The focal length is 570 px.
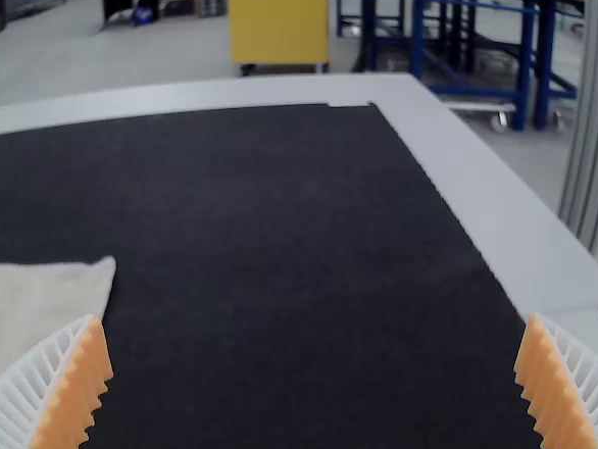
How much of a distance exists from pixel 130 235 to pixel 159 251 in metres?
0.049

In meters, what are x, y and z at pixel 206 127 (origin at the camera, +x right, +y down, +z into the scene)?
(-0.137, -0.145, 0.816)

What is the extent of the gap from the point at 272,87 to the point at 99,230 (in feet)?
1.859

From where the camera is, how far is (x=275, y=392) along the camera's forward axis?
13.81 inches

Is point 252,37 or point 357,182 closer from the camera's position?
point 357,182

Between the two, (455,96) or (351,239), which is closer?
(351,239)

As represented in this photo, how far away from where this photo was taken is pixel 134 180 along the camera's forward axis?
65.0cm

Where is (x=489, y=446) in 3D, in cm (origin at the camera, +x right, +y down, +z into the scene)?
(11.5, 13.3, 29.9)

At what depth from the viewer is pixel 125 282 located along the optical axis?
465mm

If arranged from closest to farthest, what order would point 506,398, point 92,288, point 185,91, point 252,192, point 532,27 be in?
1. point 506,398
2. point 92,288
3. point 252,192
4. point 185,91
5. point 532,27

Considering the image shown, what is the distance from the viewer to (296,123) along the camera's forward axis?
2.697 feet

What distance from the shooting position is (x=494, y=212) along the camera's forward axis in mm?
579

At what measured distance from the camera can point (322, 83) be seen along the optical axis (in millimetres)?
1049

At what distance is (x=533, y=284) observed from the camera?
1.489 feet

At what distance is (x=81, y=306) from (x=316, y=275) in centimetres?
20.1

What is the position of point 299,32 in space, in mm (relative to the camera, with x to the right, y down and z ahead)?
(0, -1402, 3876)

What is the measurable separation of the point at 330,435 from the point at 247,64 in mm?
4113

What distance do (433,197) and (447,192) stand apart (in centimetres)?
2.8

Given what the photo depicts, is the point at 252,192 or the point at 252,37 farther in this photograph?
the point at 252,37

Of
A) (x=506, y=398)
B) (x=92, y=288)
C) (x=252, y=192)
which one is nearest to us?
(x=506, y=398)

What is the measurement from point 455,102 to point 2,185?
9.832ft

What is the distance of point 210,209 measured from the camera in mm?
581

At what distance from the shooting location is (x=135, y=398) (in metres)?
0.343
